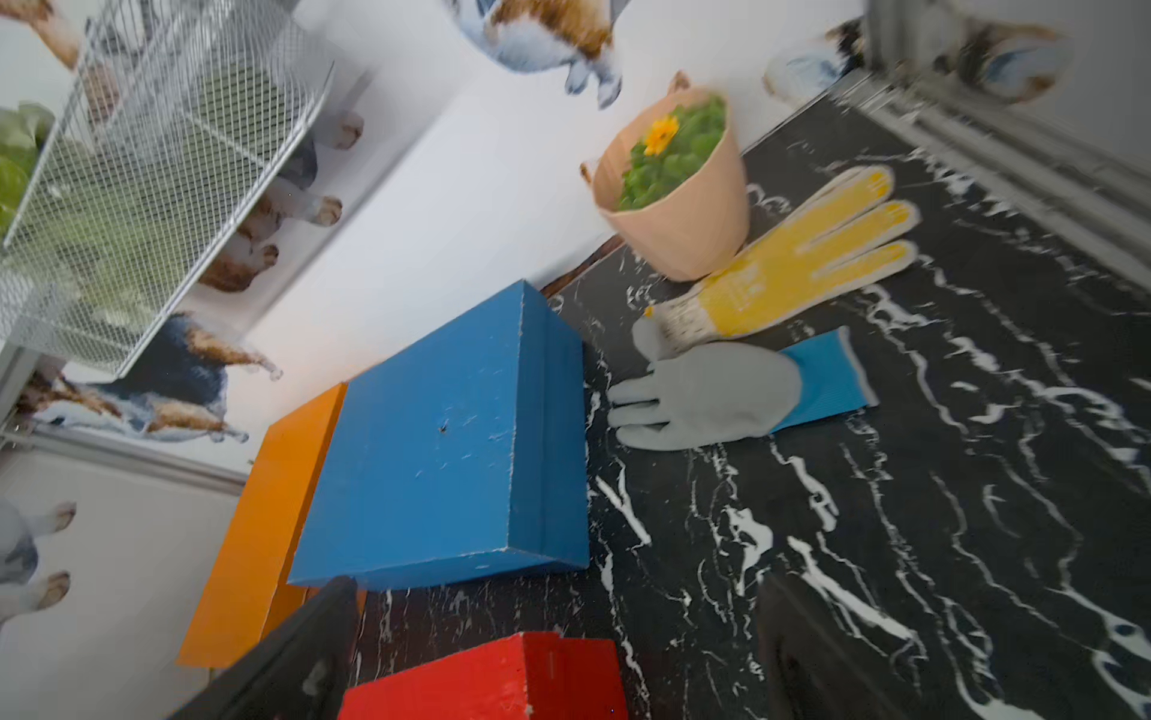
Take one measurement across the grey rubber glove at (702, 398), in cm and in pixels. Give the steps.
Real size ≈ 14.7 cm
Edge pixels: (623, 381), (785, 416)
Size in pixels = √((785 - 623)² + (416 - 381)²) = 166 px
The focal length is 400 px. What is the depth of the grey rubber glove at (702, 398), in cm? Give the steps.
Depth = focal length · real size / size in pixels = 400 · 14.7 / 166 = 35.4 cm
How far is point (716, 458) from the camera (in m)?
0.342
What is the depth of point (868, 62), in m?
0.431
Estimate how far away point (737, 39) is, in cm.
41.3
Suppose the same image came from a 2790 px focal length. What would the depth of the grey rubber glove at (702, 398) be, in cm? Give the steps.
Depth = focal length · real size / size in pixels = 2790 · 14.7 / 166 = 247.1 cm
